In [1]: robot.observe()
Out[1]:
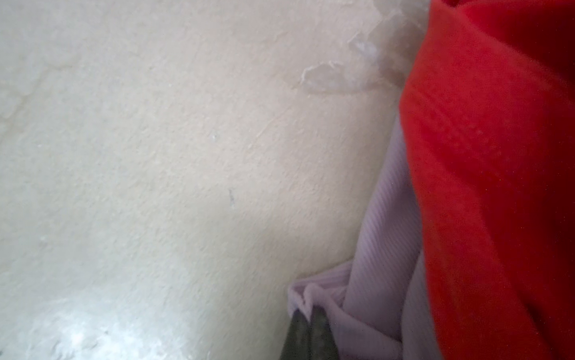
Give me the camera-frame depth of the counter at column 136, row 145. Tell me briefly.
Around 11.0 cm.

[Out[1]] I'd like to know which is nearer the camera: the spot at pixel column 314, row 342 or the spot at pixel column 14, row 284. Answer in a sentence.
The nearer one is the spot at pixel column 314, row 342.

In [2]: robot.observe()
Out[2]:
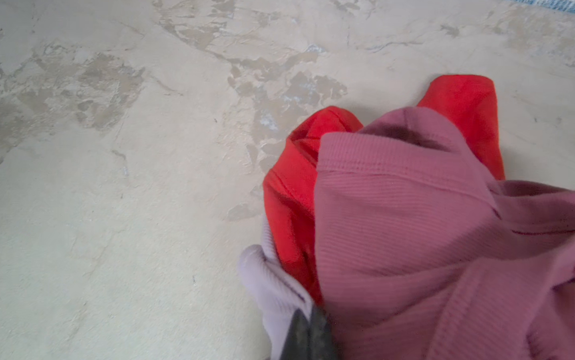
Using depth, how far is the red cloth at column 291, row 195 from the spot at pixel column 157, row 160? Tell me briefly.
Estimated: 15.6 cm.

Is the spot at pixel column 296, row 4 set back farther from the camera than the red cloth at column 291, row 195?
Yep

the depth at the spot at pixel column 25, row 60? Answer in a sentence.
The camera is 32.0 cm from the spot at pixel column 25, row 60.

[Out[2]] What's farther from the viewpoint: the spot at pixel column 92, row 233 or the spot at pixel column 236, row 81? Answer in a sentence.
I'd go with the spot at pixel column 236, row 81.

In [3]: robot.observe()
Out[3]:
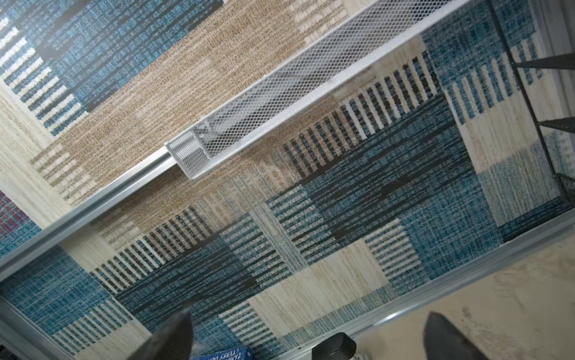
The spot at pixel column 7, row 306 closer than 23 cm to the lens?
Nope

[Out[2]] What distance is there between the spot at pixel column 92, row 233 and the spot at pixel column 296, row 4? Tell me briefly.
About 31.4 cm, straight-line.

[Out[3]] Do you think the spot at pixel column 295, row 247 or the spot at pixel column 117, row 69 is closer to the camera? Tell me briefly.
the spot at pixel column 117, row 69

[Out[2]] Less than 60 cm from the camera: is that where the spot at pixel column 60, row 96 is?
Yep

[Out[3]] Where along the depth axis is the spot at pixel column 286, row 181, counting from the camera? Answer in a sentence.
The camera is 44.4 cm from the spot at pixel column 286, row 181.

